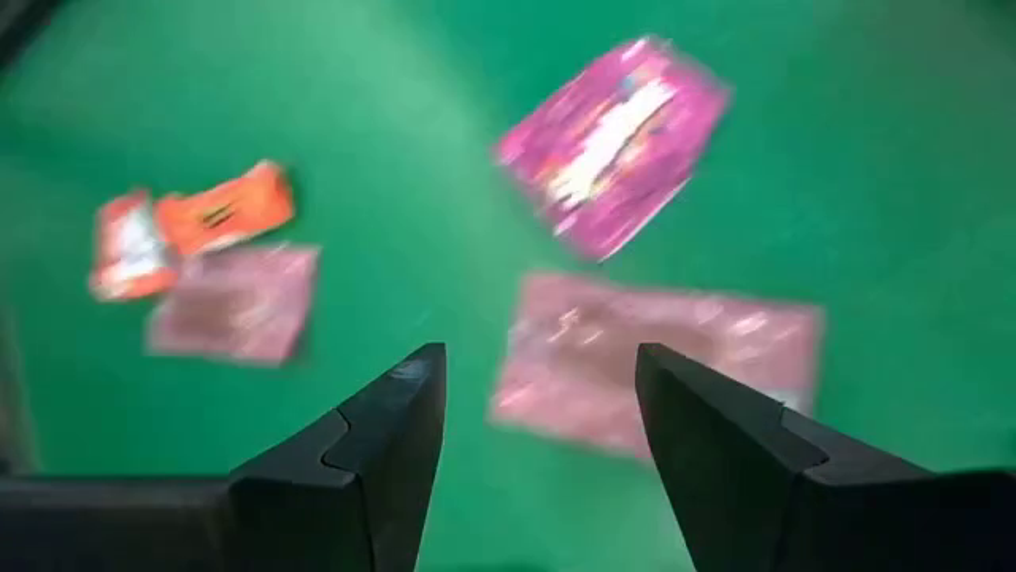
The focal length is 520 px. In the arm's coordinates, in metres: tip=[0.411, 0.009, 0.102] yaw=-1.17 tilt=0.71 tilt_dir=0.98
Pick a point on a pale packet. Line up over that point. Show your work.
Pale packet: at (591, 353)
Where the gripper would land: (645, 385)
Error right in the image ≈ -0.019 m
Error up in the image ≈ 0.012 m
Image right, in the arm's axes = (cos(yaw), sin(yaw)) = (cos(-1.17), sin(-1.17)) = (0.390, -0.921)
Image up, in the arm's axes = (-sin(yaw), cos(yaw)) = (0.921, 0.390)
Move = error right × image right + error up × image up = -0.019 × (0.390, -0.921) + 0.012 × (0.921, 0.390) = (0.004, 0.022) m
Target = tip + move = (0.411, 0.009) + (0.004, 0.022) = (0.415, 0.031) m
Distance to move = √(0.004² + 0.022²) = 0.022 m
Lined up before moving (within 0.02 m)? 0.022 ≥ 0.02, so no
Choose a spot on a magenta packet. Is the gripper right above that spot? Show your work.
Magenta packet: at (611, 143)
Where the gripper would land: (645, 385)
Error right in the image ≈ -0.005 m
Error up in the image ≈ 0.094 m
Image right, in the arm's axes = (cos(yaw), sin(yaw)) = (cos(-1.17), sin(-1.17)) = (0.390, -0.921)
Image up, in the arm's axes = (-sin(yaw), cos(yaw)) = (0.921, 0.390)
Move = error right × image right + error up × image up = -0.005 × (0.390, -0.921) + 0.094 × (0.921, 0.390) = (0.085, 0.041) m
Target = tip + move = (0.411, 0.009) + (0.085, 0.041) = (0.496, 0.050) m
Distance to move = √(0.085² + 0.041²) = 0.094 m
Lined up (within 0.02 m)? 0.094 ≥ 0.02, so no
